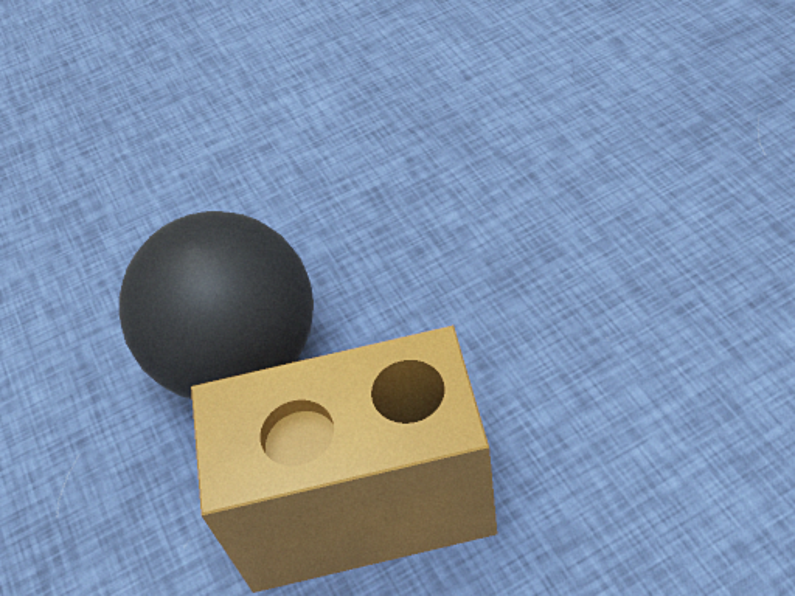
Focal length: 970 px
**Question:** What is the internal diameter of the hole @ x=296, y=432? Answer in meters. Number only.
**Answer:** 0.018

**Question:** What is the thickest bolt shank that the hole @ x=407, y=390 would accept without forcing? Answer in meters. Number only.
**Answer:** 0.018

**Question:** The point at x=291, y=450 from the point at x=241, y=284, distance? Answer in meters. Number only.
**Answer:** 0.051

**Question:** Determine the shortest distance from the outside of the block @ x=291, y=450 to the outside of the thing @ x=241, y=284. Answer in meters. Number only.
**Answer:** 0.013

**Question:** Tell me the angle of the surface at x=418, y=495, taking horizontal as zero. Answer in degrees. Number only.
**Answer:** 90

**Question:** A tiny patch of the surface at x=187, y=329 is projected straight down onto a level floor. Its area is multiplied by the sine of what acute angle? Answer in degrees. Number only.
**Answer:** 40

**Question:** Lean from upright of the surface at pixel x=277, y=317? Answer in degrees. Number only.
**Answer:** 24

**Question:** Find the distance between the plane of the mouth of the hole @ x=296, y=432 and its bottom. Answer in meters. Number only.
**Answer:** 0.006

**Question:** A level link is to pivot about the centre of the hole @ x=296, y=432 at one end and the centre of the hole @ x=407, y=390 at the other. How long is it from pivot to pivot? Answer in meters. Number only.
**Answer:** 0.029

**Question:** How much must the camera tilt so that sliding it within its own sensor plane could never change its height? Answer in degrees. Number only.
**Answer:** 38

